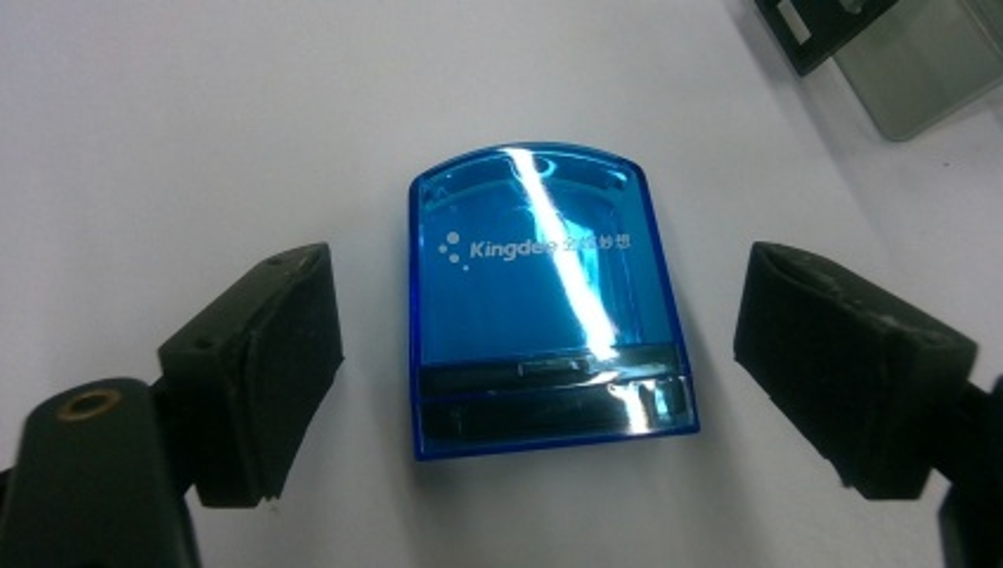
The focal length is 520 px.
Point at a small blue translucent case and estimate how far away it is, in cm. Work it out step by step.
Position in the image: (552, 365)
Endpoints: (525, 146), (557, 445)
Size in the image = sqrt((557 - 525)**2 + (445 - 146)**2) = 301 px
Actual size ~ 5.8 cm
Distance = focal length * actual size / size in the image = 520 * 5.8 / 301 = 10.0 cm
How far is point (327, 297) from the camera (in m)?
0.090
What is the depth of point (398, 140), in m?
0.120
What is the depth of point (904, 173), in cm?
12.5
